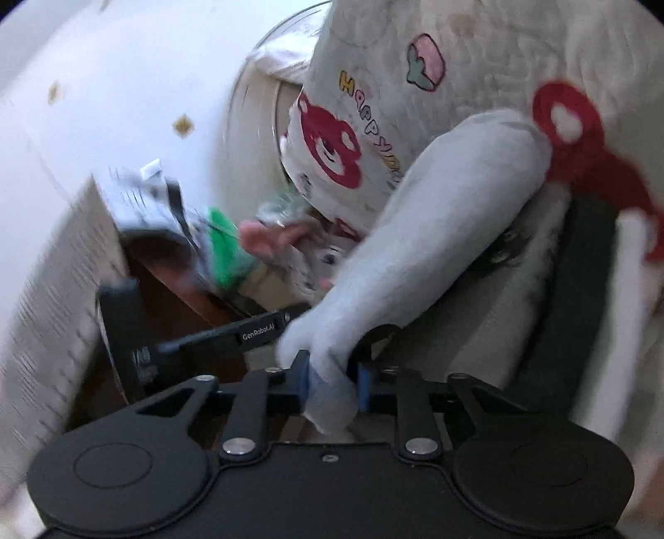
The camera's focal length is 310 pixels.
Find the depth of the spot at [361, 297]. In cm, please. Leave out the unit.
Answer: 12.2
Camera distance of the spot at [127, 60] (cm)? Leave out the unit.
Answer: 75.9
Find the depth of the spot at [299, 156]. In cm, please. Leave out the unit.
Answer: 68.4
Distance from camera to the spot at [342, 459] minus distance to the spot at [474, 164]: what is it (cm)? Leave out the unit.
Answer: -7.6
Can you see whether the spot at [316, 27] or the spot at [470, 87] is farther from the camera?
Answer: spot at [316, 27]
